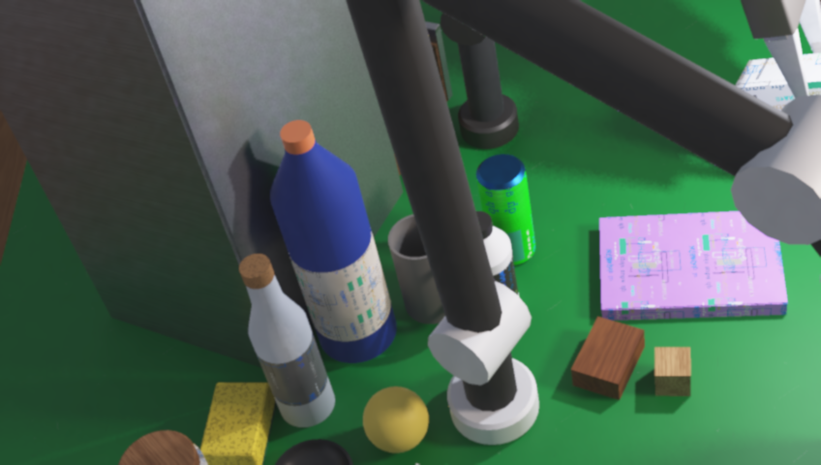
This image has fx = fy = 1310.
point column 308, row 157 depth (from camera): 1.2 m
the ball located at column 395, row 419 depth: 1.3 m
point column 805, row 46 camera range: 1.7 m
